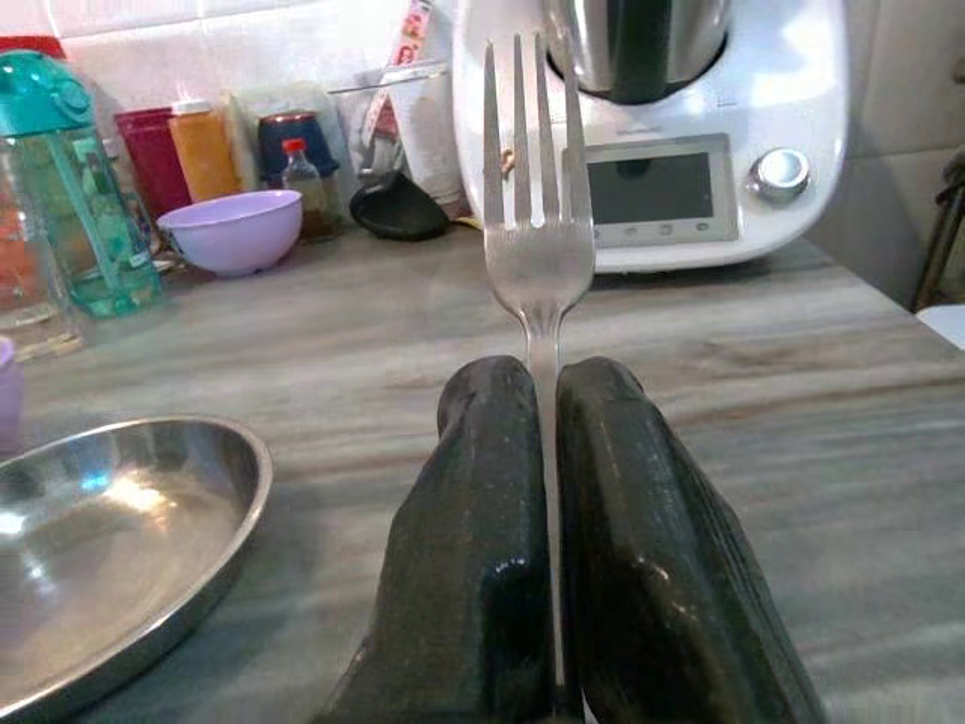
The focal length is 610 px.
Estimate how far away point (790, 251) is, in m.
0.470
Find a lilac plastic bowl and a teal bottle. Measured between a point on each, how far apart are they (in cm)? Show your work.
Lilac plastic bowl: at (235, 234), depth ≈ 56.3 cm
Teal bottle: at (49, 134), depth ≈ 48.0 cm
Gap across the image ≈ 12.8 cm
Depth gap = 56.3 - 48.0 = 8.3 cm
Straight-line distance = √(gap across the image² + depth gap²) = √(12.8² + 8.3²) = 15.3 cm
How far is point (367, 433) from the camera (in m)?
0.304
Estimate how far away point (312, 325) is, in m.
0.456
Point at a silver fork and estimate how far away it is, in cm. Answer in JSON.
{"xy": [537, 264], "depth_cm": 12.6}
